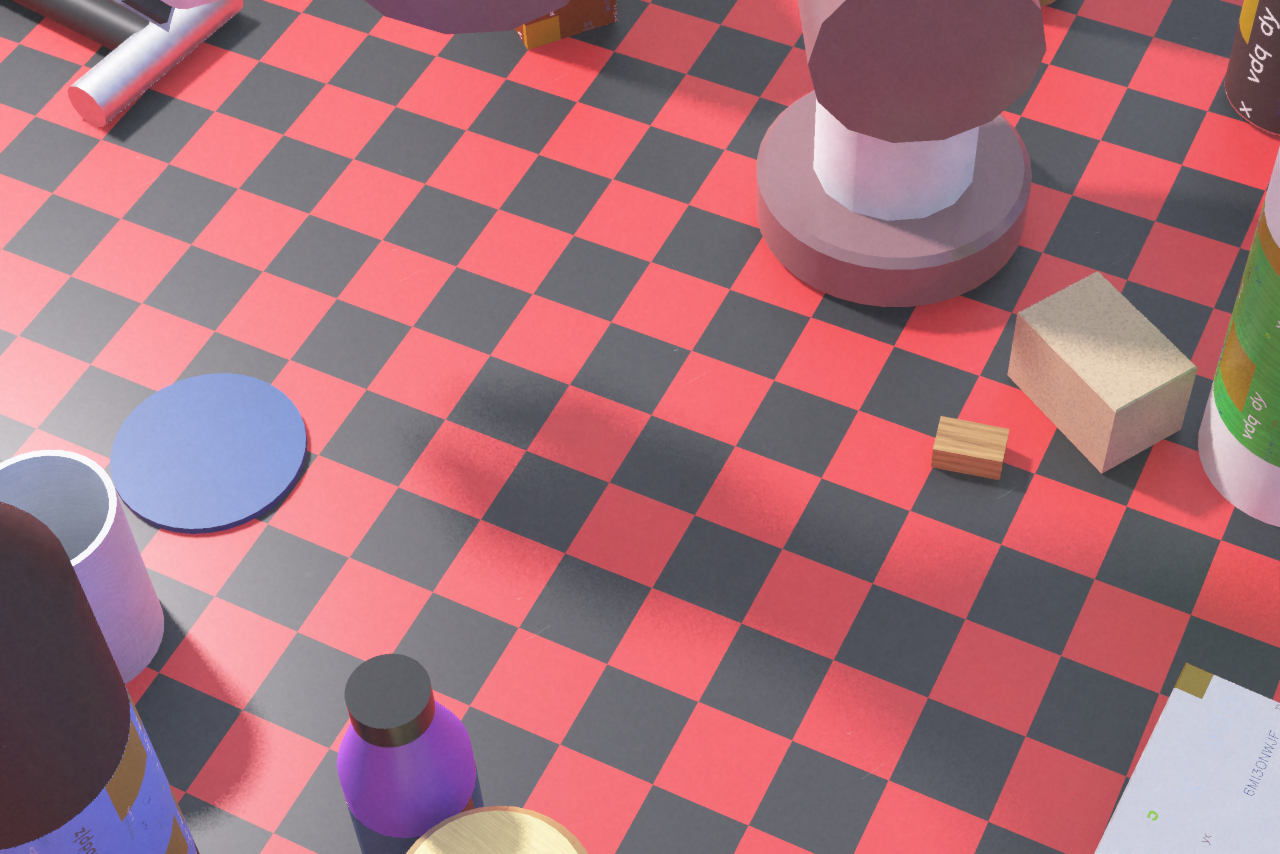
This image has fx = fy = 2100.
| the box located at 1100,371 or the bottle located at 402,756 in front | The bottle. |
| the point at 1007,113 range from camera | 43.6 in. |
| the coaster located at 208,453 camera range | 38.6 in. |
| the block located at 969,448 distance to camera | 37.6 in. |
